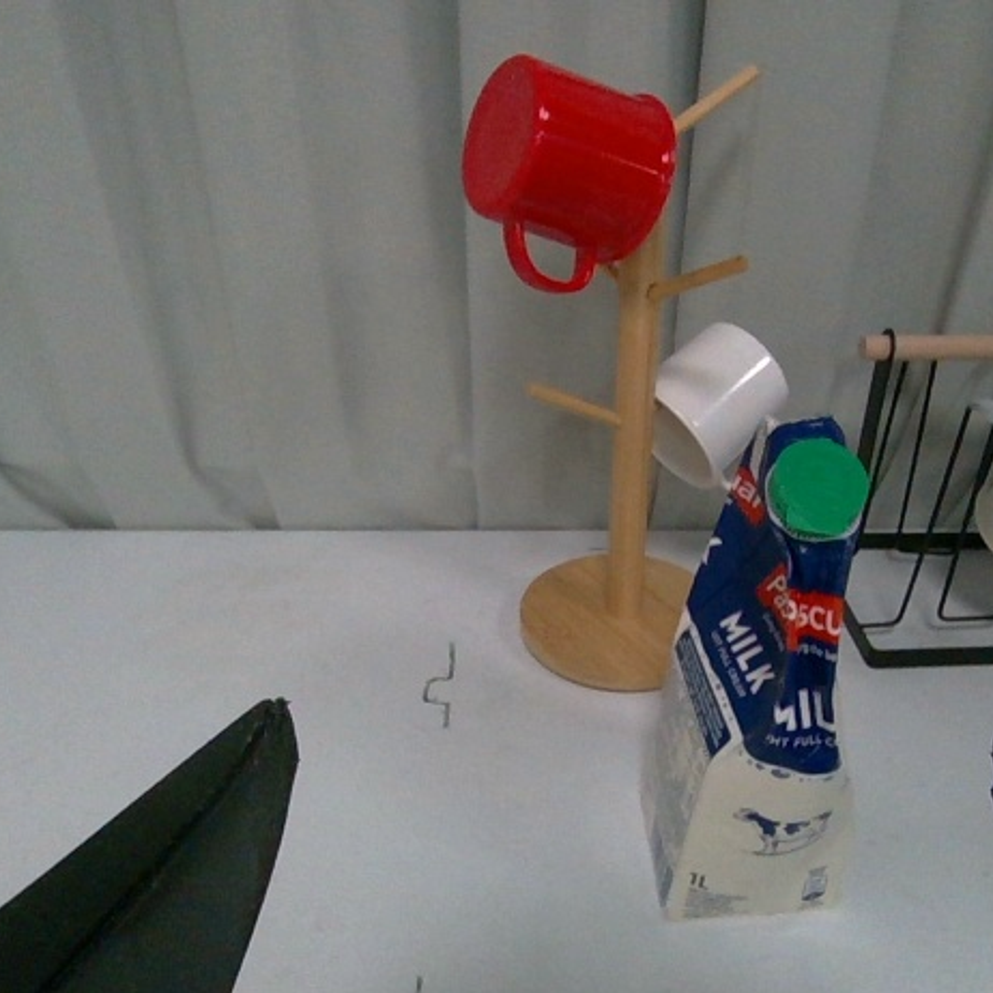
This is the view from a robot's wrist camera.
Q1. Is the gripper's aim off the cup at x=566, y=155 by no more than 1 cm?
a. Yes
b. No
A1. b

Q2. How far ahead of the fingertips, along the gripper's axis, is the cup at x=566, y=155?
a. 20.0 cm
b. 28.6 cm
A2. b

